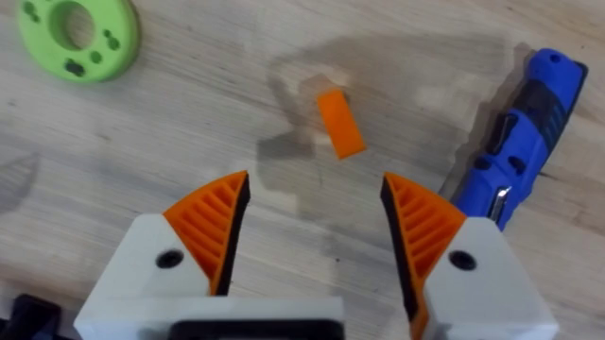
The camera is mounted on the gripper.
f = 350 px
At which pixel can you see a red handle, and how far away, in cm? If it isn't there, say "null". null
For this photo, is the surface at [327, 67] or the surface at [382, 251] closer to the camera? the surface at [327, 67]
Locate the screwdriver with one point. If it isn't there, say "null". [515, 150]
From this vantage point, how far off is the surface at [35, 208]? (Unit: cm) around 33.6 cm
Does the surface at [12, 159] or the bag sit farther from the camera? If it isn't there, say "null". null
